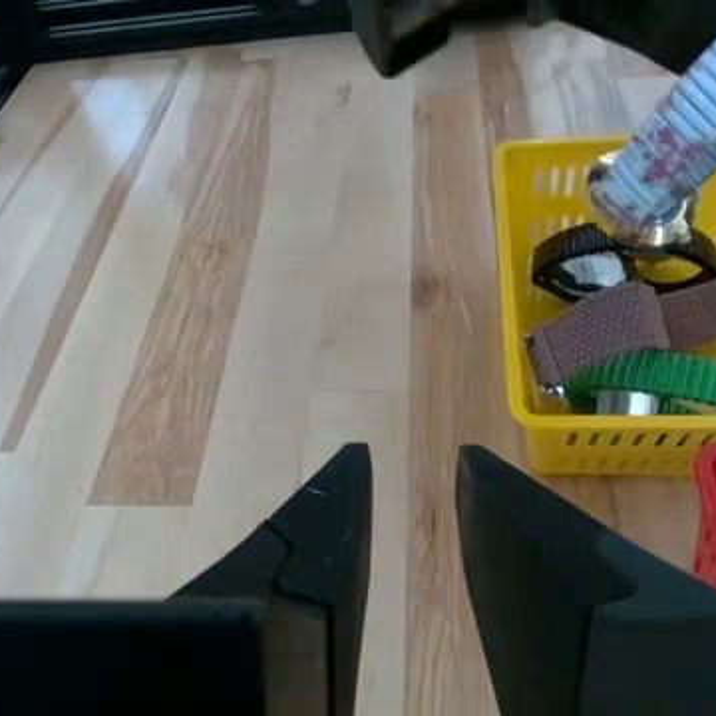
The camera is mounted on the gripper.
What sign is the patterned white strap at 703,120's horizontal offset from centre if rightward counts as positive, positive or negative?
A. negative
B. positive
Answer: B
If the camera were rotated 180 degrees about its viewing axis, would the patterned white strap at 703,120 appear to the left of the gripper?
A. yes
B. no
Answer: A
